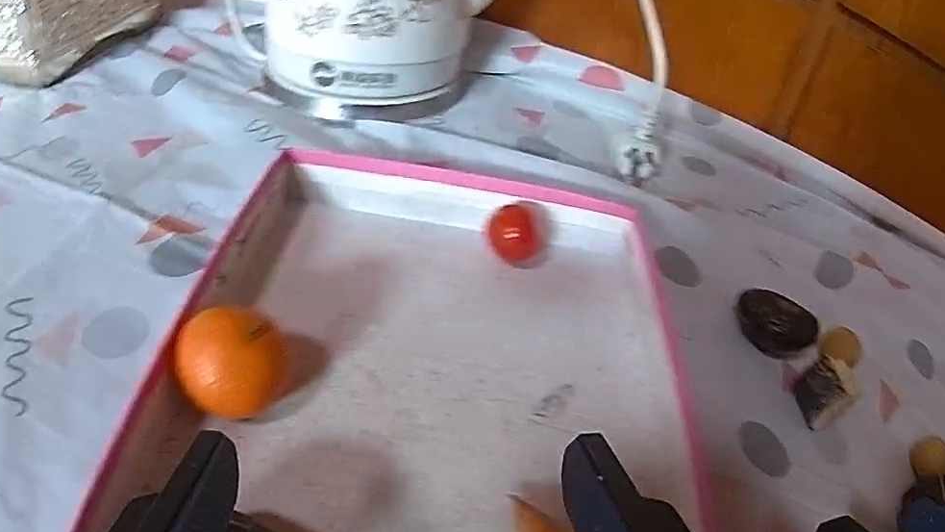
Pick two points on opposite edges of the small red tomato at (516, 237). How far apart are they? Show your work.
Actual size ≈ 3.0 cm
Edges: (503, 205), (527, 264)
Size in pixels = √((527 − 503)² + (264 − 205)²) = 64 px
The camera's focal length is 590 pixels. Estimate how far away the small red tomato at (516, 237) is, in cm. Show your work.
Depth = focal length × actual size / size in pixels = 590 × 3.0 / 64 = 27.7 cm
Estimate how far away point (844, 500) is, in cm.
20.1
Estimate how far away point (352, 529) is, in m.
0.179
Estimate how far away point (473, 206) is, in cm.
29.7
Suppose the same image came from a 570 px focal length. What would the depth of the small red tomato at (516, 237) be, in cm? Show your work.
Depth = focal length × actual size / size in pixels = 570 × 3.0 / 64 = 26.7 cm
